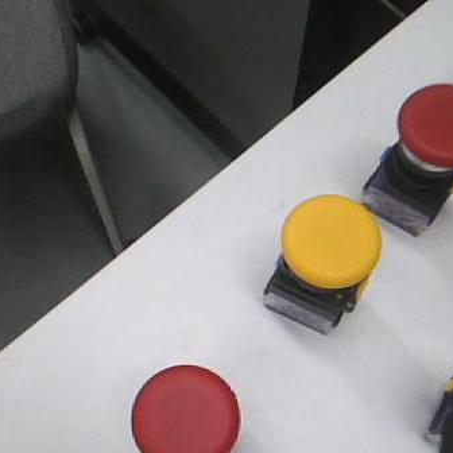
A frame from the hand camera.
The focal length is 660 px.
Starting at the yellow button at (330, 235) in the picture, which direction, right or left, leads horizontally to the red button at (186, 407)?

left

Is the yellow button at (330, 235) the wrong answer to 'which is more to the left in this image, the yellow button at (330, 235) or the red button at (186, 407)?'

yes

